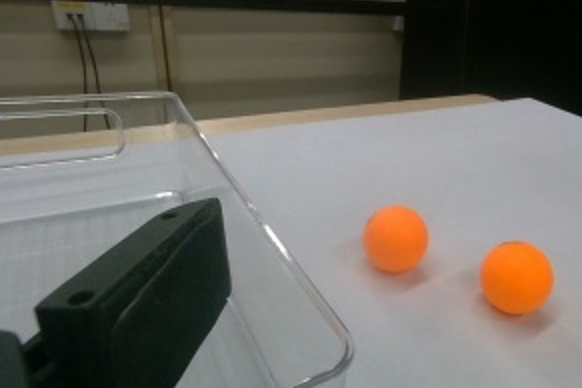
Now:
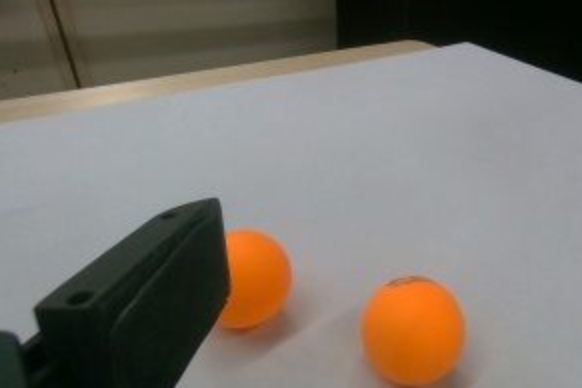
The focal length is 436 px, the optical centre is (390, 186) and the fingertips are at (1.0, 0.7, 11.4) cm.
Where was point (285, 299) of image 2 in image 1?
[423, 255]
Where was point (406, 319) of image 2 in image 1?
[513, 266]
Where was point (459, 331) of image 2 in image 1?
[549, 278]
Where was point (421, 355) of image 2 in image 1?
[522, 291]
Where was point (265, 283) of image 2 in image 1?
[413, 240]
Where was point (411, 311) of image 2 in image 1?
[516, 260]
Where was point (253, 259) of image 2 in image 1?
[404, 224]
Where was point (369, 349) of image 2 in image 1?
[486, 287]
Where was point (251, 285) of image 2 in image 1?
[405, 240]
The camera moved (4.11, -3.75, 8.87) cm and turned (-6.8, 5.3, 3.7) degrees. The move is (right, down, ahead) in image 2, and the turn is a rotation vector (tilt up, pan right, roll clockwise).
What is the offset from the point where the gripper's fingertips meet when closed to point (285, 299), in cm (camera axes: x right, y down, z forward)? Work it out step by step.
In image 1: (423, 255)
Lens distortion: small
Corrected for the turn = (423, 255) rotated by (6.8, -5.3, -3.7) degrees = (385, 202)
Shift in x = 385 − 285 = 100 px
Pixels from centre = 385 − 390 = -5 px
Depth = (focal length × move right − pixels from centre × move ahead) / shift = (436 × 4.11 − (-5) × 8.87) / 100 = (1791.96 − (-44.35)) / 100 = 1836.31 / 100 = 18.4 cm
Right of the camera = (x − centre x) × depth / focal length = (285 − 390) × 18.4 / 436 = -4.4 cm
Down from the camera = (y − centre y) × depth / focal length = (299 − 186) × 18.4 / 436 = 4.8 cm
Offset = (right, down, depth) − fingertips = (-4.4, 4.8, 18.4) − (1.0, 0.7, 11.4) = (-5.4, 4.1, 7.0) cm
Is that point where the fingertips would close? no
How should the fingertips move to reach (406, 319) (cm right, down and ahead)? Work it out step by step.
In image 1: (513, 266)
Lens distortion: small
Corrected for the turn = (513, 266) rotated by (6.8, -5.3, -3.7) degrees = (472, 206)
Shift in y = 206 − 319 = -113 px
Pixels from centre = 206 − 186 = 20 px
Depth = (focal length × move down − pixels from centre × move ahead) / shift = (436 × (-3.75) − 20 × 8.87) / (-113) = (-1635 − 177.4) / (-113) = -1812.4 / (-113) = 16.0 cm
Right of the camera = (x − centre x) × depth / focal length = (406 − 390) × 16.0 / 436 = 0.6 cm
Down from the camera = (y − centre y) × depth / focal length = (319 − 186) × 16.0 / 436 = 4.9 cm
Offset = (right, down, depth) − fingertips = (0.6, 4.9, 16.0) − (1.0, 0.7, 11.4) = (-0.4, 4.2, 4.6) cm
Is that point where the fingertips would close? no
